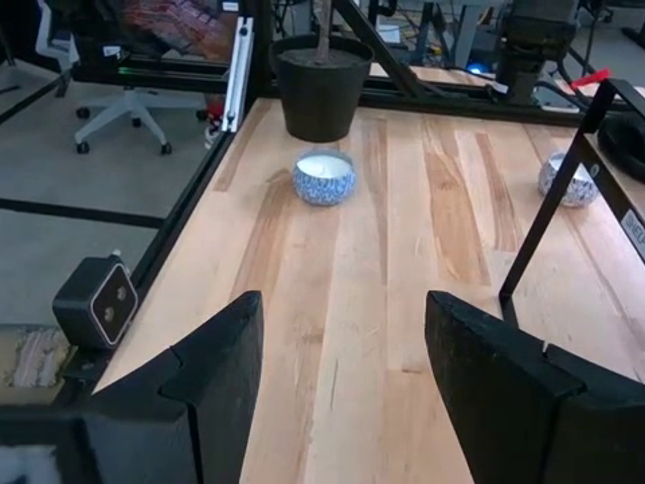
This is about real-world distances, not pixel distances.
Measure how far the spot at pixel column 343, row 264 and the spot at pixel column 417, row 210 are from each other. A rough figure will do.
0.11 meters
Please report the distance between the lens and the spot at pixel column 425, row 226. A rough figure will do.
0.42 meters
For this image, determine the depth of the spot at pixel column 241, row 116. A rough figure will do.
0.56 meters
Depth estimate for the spot at pixel column 343, row 264, please. A rough figure will do.
0.38 meters
